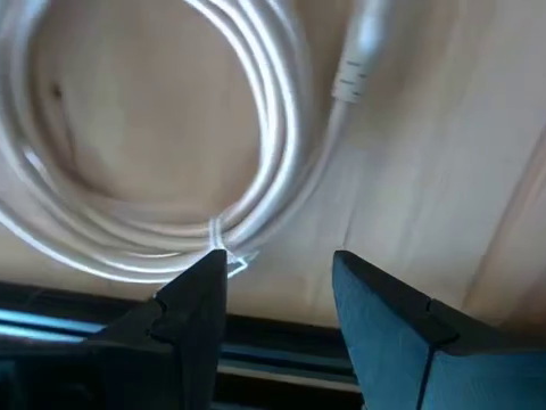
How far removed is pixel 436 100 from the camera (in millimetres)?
140

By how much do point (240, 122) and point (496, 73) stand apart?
0.095 metres

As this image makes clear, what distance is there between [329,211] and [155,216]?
0.082 m

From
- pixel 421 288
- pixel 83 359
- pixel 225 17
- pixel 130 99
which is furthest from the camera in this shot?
pixel 421 288

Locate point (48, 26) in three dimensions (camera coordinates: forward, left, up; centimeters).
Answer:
(13.6, 8.6, 6.8)

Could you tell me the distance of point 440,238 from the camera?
0.554 ft

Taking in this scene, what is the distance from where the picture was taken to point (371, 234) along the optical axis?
17.1 centimetres

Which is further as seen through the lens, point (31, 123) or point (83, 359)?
point (31, 123)

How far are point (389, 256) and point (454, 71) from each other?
84 millimetres

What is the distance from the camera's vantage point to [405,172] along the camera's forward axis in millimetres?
155

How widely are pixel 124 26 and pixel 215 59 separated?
36 mm

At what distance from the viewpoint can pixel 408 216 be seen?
0.165 metres

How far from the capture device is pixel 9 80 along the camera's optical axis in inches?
5.42

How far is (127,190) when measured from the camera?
169mm

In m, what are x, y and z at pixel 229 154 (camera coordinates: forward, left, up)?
(0.157, 0.019, 0.022)

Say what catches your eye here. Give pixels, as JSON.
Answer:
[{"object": "white cable", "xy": [279, 125]}]

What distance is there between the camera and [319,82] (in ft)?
0.456

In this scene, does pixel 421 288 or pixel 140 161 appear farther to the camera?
pixel 421 288
